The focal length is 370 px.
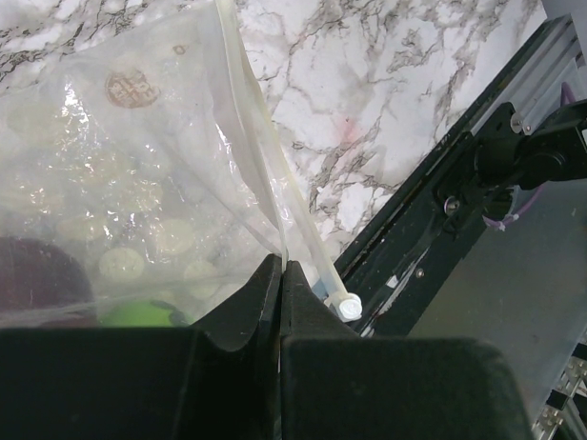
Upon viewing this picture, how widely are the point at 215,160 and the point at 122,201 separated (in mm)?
79

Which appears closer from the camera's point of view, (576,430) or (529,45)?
(529,45)

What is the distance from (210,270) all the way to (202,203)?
5.6 centimetres

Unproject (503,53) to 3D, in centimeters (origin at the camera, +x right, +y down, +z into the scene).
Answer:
(30.0, -23.7, 52.5)

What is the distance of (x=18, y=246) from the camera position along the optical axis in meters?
0.255

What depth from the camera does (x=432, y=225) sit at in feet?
1.564

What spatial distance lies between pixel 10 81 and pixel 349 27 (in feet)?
1.008

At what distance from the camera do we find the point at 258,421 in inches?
2.89

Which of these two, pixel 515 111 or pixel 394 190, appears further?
pixel 515 111

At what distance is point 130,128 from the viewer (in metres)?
0.287

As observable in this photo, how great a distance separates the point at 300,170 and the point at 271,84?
87mm

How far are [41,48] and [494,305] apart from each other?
0.614 metres

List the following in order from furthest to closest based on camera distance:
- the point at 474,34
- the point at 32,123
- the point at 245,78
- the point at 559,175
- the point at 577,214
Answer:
the point at 577,214 → the point at 474,34 → the point at 559,175 → the point at 245,78 → the point at 32,123

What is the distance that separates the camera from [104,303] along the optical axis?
271 mm

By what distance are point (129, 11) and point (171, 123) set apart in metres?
0.091

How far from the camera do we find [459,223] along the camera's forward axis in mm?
498

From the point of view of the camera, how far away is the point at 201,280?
30.6cm

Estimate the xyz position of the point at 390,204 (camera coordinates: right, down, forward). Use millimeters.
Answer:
(115, -19, 444)

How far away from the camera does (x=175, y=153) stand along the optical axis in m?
0.299

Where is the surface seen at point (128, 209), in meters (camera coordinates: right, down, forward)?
(-0.126, -0.008, 0.285)

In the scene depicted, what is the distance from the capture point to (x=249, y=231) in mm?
322

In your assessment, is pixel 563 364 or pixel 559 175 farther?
pixel 563 364

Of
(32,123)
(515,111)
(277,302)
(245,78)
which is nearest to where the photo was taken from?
(277,302)
